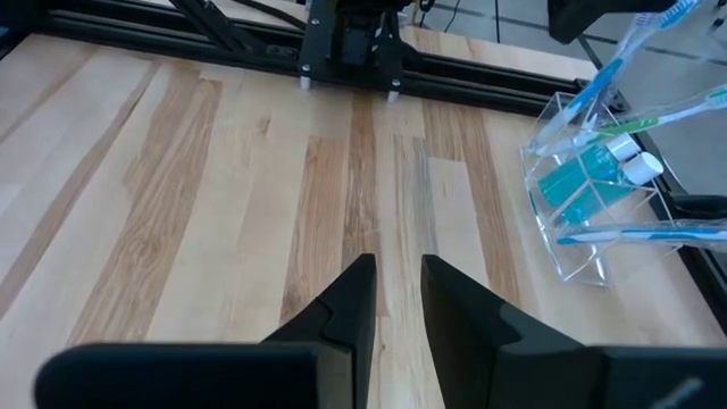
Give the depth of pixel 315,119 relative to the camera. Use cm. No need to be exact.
41
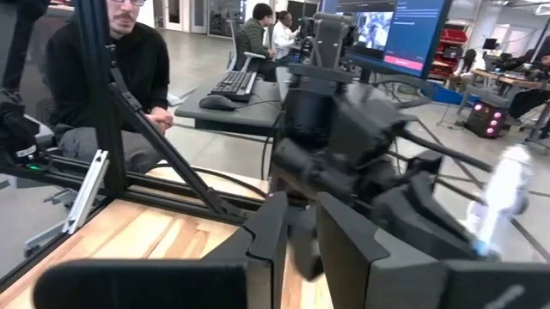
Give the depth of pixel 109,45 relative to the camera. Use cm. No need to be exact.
45
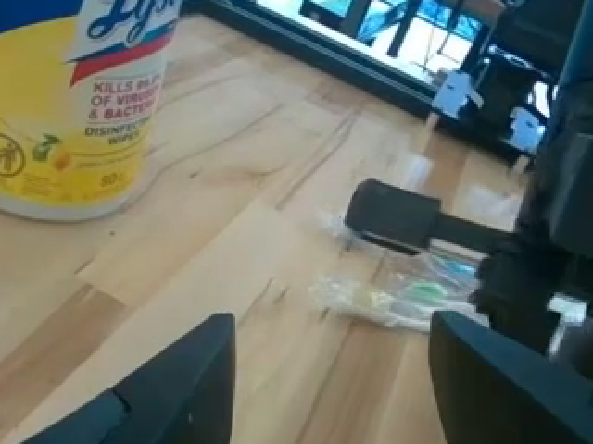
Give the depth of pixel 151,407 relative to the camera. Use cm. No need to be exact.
7
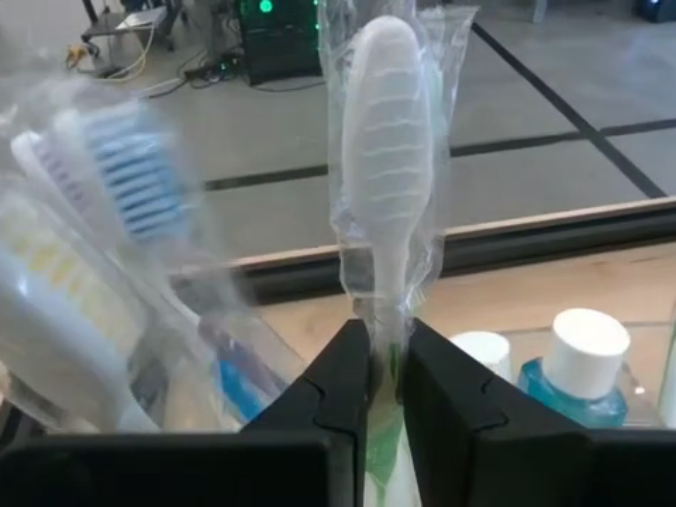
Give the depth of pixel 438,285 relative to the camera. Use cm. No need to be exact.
29
